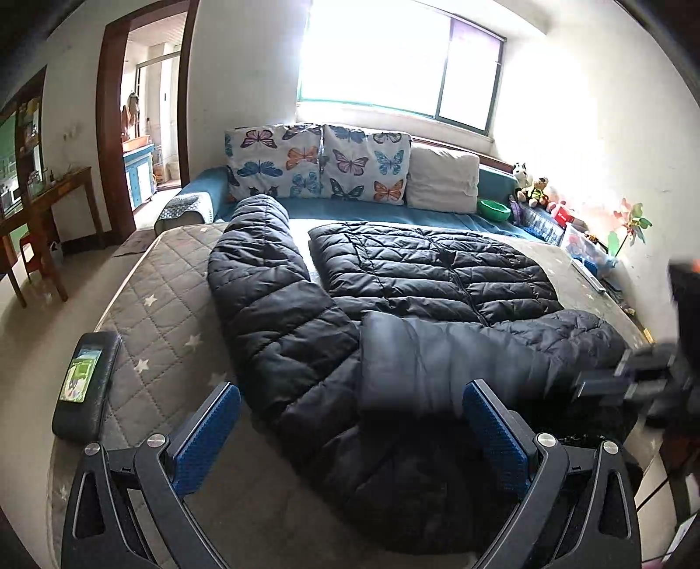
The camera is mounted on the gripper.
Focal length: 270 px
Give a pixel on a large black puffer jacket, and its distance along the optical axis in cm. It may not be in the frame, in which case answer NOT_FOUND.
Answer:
column 437, row 279, 38.6 centimetres
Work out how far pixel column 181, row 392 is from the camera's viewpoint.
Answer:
22.8 centimetres
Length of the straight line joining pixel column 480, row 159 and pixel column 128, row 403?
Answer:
257.8 centimetres
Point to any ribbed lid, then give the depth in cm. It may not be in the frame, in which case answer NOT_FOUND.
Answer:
NOT_FOUND
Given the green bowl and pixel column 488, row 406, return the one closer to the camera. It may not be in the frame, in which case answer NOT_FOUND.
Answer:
pixel column 488, row 406
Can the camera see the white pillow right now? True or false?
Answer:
true
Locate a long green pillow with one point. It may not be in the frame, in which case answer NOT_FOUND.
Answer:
NOT_FOUND
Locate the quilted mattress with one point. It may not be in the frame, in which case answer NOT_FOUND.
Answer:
column 166, row 306
